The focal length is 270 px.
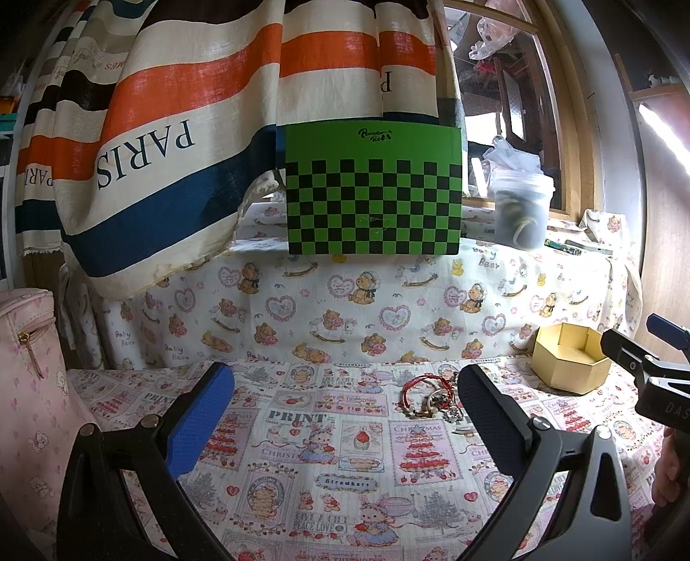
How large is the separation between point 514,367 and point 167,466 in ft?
1.188

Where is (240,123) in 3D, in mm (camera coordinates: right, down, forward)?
(-118, -190, 245)

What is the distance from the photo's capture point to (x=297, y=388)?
0.270 meters

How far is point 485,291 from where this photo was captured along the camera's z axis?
286mm

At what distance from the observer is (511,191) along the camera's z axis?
0.894ft

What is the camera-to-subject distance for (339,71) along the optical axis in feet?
0.889

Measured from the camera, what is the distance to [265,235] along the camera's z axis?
379 millimetres

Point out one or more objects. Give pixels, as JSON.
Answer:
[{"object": "red cord bracelet", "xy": [420, 382]}]

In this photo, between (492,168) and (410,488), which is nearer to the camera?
(410,488)

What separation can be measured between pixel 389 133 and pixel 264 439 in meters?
0.295

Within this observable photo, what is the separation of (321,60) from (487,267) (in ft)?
1.139

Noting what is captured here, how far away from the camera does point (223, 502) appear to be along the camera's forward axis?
129mm

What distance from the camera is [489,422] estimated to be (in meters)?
0.074

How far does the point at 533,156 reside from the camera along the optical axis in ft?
1.290

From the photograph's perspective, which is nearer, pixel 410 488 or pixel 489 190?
pixel 410 488

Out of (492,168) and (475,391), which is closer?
(475,391)

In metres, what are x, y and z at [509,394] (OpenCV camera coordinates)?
(0.185, 0.118, 0.235)

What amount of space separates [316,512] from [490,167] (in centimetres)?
56.6
